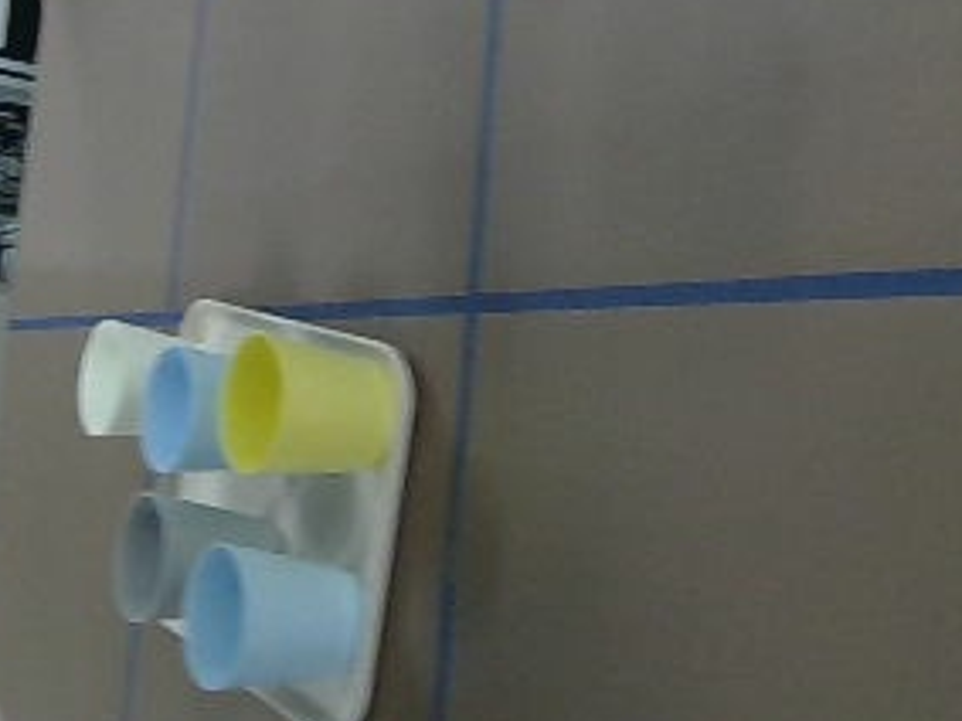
* **the light-blue cup at <273, 617> - width:** 2.6 inches
* **the light-blue cup at <273, 617> measured length:** 3.8 inches
* **the light-blue cup at <273, 617> z-depth:** 31.9 inches
